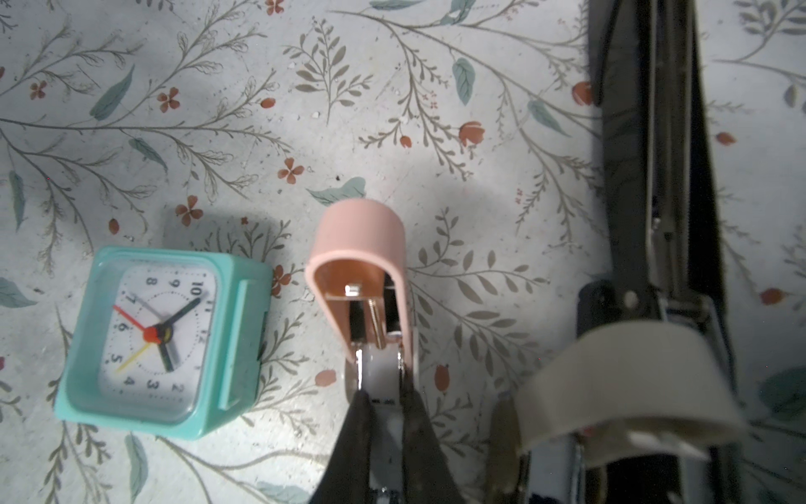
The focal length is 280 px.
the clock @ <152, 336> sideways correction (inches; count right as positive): -3.3
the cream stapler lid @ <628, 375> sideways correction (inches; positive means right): 1.8
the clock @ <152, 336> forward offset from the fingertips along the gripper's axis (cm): 1.7
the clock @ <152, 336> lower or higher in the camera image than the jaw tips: higher
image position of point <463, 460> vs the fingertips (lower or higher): lower
